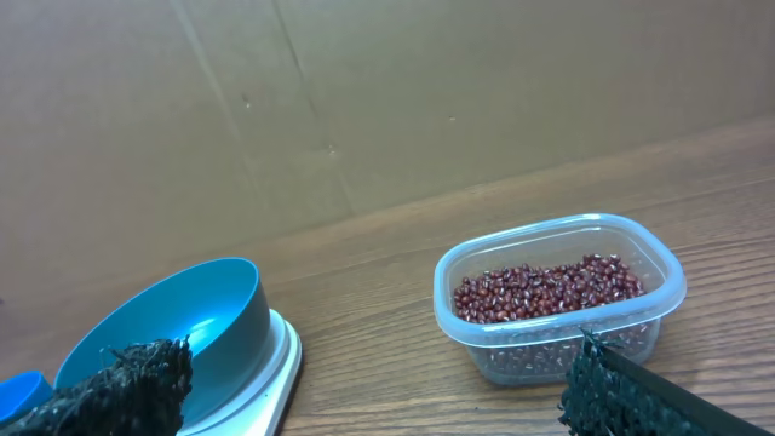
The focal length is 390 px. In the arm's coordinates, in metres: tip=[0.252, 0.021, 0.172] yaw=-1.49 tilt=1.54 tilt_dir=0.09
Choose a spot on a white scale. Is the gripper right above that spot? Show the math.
White scale: pixel (273, 371)
Going straight down, the gripper lands: below the picture
Error right in the picture ≈ -0.152 m
Error up in the picture ≈ 0.172 m
Picture right, in the arm's axes = (cos(yaw), sin(yaw)) = (cos(-1.49), sin(-1.49)) = (0.081, -0.997)
Picture up, in the arm's axes = (-sin(yaw), cos(yaw)) = (0.997, 0.081)
Move = error right × picture right + error up × picture up = -0.152 × (0.081, -0.997) + 0.172 × (0.997, 0.081) = (0.159, 0.165) m
Target = tip + move = (0.252, 0.021) + (0.159, 0.165) = (0.411, 0.186) m
Length of the move = √(0.159² + 0.165²) = 0.229 m
Lined up (within 0.02 m)? 0.229 ≥ 0.02, so no
